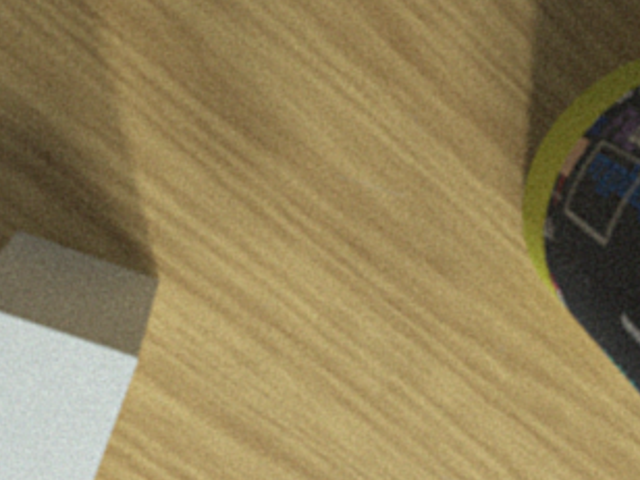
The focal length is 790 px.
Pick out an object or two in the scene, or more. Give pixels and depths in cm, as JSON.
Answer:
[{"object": "block", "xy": [25, 429], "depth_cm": 15.1}]

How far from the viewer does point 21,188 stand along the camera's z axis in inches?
6.87

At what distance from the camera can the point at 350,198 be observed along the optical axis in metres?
0.181

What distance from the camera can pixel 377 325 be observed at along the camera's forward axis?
0.193 metres

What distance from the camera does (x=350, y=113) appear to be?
0.175 meters

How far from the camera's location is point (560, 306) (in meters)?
0.195

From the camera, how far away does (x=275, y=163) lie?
177 millimetres

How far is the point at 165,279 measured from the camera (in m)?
0.184

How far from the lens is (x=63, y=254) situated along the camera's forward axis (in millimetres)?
176
